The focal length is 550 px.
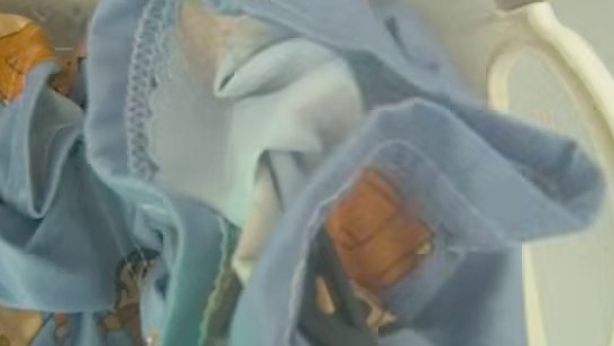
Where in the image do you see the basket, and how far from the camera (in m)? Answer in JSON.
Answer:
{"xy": [598, 121], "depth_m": 0.133}

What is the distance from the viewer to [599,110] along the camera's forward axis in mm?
133

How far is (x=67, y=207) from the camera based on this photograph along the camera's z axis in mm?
168

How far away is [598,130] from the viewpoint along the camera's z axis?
13.2 cm

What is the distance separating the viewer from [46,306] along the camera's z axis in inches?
6.20
